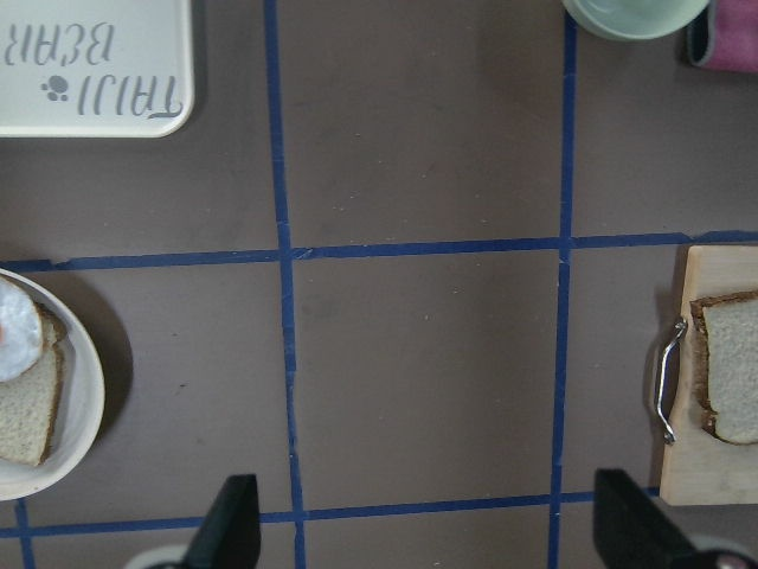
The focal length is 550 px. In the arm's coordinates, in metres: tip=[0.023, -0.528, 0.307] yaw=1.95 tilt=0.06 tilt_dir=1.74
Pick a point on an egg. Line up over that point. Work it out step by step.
Egg: at (19, 317)
Where the gripper would land: (373, 307)
Error right in the image ~ -0.280 m
Error up in the image ~ 0.005 m
Image right, in the arm's axes = (cos(yaw), sin(yaw)) = (cos(1.95), sin(1.95)) = (-0.370, 0.929)
Image up, in the arm's axes = (-sin(yaw), cos(yaw)) = (-0.929, -0.370)
Move = error right * image right + error up * image up = -0.280 * (-0.370, 0.929) + 0.005 * (-0.929, -0.370) = (0.099, -0.262) m
Goal = tip + move = (0.023, -0.528) + (0.099, -0.262) = (0.122, -0.790) m
Length of the move = sqrt(0.099**2 + (-0.262)**2) = 0.280 m
Lined up already (within 0.02 m)? 0.280 >= 0.02, so no
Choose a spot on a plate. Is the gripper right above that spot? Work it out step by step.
Plate: at (83, 396)
Where the gripper would land: (373, 307)
Error right in the image ~ -0.248 m
Error up in the image ~ -0.069 m
Image right, in the arm's axes = (cos(yaw), sin(yaw)) = (cos(1.95), sin(1.95)) = (-0.370, 0.929)
Image up, in the arm's axes = (-sin(yaw), cos(yaw)) = (-0.929, -0.370)
Move = error right * image right + error up * image up = -0.248 * (-0.370, 0.929) + (-0.069) * (-0.929, -0.370) = (0.156, -0.205) m
Goal = tip + move = (0.023, -0.528) + (0.156, -0.205) = (0.179, -0.733) m
Length of the move = sqrt(0.156**2 + (-0.205)**2) = 0.258 m
Lined up (within 0.02 m)? 0.258 >= 0.02, so no
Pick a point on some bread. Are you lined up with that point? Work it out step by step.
Bread: at (30, 397)
Where the gripper would land: (373, 307)
Error right in the image ~ -0.285 m
Error up in the image ~ -0.065 m
Image right, in the arm's axes = (cos(yaw), sin(yaw)) = (cos(1.95), sin(1.95)) = (-0.370, 0.929)
Image up, in the arm's axes = (-sin(yaw), cos(yaw)) = (-0.929, -0.370)
Move = error right * image right + error up * image up = -0.285 * (-0.370, 0.929) + (-0.065) * (-0.929, -0.370) = (0.166, -0.241) m
Goal = tip + move = (0.023, -0.528) + (0.166, -0.241) = (0.189, -0.769) m
Length of the move = sqrt(0.166**2 + (-0.241)**2) = 0.293 m
Lined up (within 0.02 m)? 0.293 >= 0.02, so no
